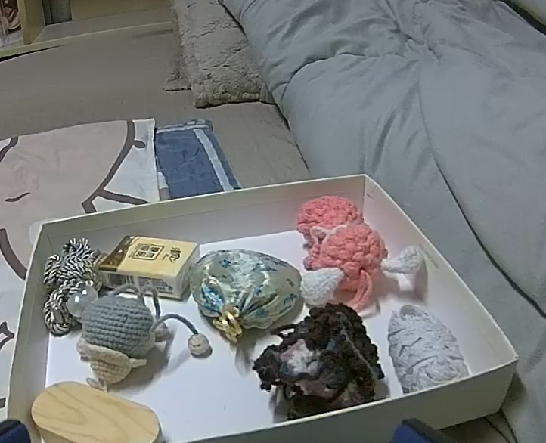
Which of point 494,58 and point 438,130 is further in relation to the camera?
point 494,58

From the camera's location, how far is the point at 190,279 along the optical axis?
43.1 centimetres

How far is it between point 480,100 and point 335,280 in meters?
0.23

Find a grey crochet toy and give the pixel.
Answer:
[118,326]

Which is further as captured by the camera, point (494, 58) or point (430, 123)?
point (494, 58)

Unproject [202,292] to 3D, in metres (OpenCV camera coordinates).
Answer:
(-0.053, 0.052, 0.415)

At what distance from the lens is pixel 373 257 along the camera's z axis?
435 millimetres

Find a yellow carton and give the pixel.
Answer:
(152,264)

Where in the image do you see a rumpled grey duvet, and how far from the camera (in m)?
(545, 123), 0.431 m

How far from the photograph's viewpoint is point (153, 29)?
4.052ft

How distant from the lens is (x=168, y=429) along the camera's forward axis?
0.34 metres

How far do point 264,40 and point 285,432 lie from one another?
0.64m

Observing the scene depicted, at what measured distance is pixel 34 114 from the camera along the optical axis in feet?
2.89

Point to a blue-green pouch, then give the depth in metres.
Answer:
[244,286], 0.408 metres

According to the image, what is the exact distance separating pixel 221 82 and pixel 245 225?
44.3 cm

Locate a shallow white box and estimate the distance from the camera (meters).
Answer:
(469, 388), 0.316 meters

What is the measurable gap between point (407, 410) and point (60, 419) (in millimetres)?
212

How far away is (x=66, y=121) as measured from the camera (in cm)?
85.6

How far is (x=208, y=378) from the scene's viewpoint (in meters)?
0.38

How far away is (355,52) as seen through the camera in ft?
2.37

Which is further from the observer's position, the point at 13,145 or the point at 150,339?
the point at 13,145

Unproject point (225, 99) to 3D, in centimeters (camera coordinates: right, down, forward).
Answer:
(-7.5, -20.1, 90.9)

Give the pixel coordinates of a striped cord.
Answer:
[67,275]
